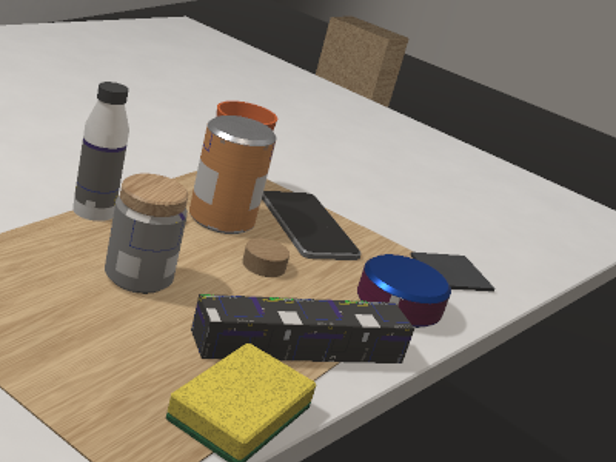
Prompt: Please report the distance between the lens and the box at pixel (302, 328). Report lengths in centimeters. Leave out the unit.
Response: 73.9

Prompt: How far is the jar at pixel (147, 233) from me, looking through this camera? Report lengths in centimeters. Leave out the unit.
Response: 74.9

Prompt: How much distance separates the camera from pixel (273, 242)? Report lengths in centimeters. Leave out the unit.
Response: 89.6

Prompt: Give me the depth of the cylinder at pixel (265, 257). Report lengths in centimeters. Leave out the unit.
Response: 86.2

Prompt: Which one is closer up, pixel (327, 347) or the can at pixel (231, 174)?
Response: pixel (327, 347)

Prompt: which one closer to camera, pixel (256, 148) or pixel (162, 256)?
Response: pixel (162, 256)

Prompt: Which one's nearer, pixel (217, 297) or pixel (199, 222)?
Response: pixel (217, 297)

